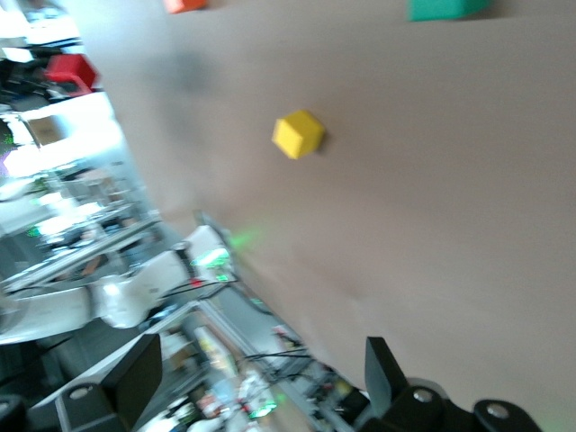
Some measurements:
Query: From the viewpoint of this shot, is pixel 397,117 under 70cm away? Yes or no?
Result: Yes.
Query: So is pixel 154,274 further from the camera than 48cm, would you say? Yes or no?
Result: Yes.
Query: Find the distance between pixel 286,233 and the camera. Tell me briefly.
Result: Estimated at 78.4cm.
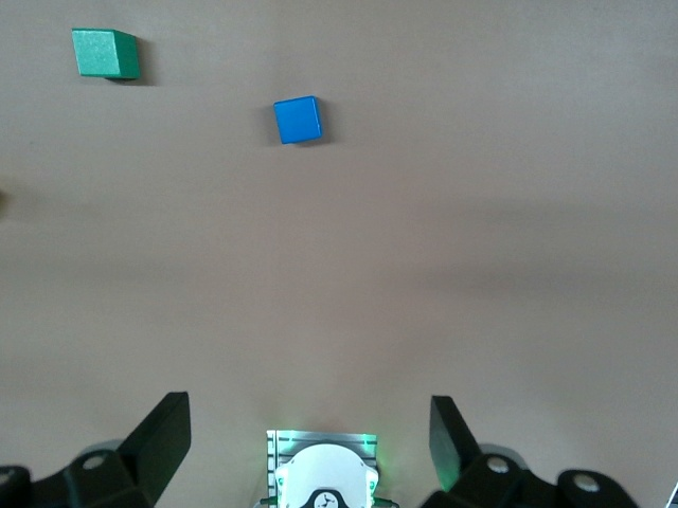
Query: From the viewpoint of this shot, is pixel 215,240 under 30cm away? Yes or no?
Result: No.
Query: So is pixel 105,159 further from the camera than 30cm, would you say? Yes or no?
Result: Yes.
Query: Find the distance between pixel 298,396 and the camera. Tell me briefly.
Result: Estimated at 69.4cm.
